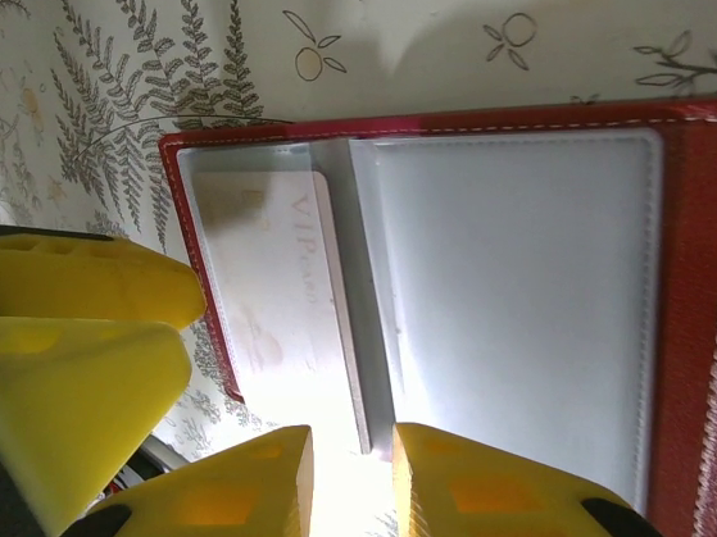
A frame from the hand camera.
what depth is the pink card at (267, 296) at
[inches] It's 6 in away.
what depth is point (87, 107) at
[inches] It's 8 in away.
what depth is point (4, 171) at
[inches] It's 11 in away.
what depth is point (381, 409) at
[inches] It's 6 in away.
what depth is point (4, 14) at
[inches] It's 8 in away.
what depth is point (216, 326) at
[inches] It's 7 in away.
